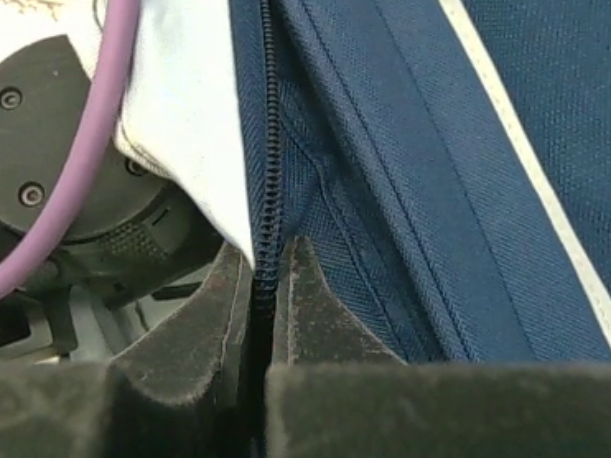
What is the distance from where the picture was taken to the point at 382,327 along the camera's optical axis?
0.13m

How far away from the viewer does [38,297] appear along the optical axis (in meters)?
0.20

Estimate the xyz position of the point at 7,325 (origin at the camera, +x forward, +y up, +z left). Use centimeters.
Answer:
(20.9, -3.1, 9.6)

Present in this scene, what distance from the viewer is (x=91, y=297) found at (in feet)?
0.70

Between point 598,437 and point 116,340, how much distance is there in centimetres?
20.5

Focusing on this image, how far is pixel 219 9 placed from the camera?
12.9 centimetres

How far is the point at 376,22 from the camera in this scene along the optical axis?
5.41 inches

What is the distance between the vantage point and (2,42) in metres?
0.46

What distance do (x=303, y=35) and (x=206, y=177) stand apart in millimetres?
35

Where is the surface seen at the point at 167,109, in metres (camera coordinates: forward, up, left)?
(0.134, 0.025, 0.029)

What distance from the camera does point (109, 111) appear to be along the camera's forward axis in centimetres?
14.0

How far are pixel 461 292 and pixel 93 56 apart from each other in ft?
0.34

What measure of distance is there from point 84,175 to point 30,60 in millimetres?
44

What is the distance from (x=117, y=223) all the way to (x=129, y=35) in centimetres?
5.1

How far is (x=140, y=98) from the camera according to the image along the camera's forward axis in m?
0.14

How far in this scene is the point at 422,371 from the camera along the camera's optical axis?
0.04m

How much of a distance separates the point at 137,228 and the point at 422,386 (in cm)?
14.3

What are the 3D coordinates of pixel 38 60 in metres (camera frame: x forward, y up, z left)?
(0.168, 0.045, 0.071)
